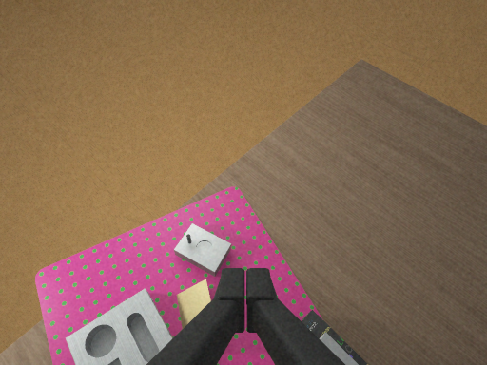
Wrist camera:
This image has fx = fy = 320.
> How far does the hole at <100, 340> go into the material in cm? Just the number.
2.4
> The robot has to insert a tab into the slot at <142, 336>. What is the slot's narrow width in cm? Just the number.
2.2
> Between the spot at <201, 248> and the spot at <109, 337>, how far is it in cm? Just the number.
17.8
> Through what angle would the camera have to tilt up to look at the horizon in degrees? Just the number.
56
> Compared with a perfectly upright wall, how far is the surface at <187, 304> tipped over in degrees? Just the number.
50
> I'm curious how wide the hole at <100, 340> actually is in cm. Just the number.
4.0
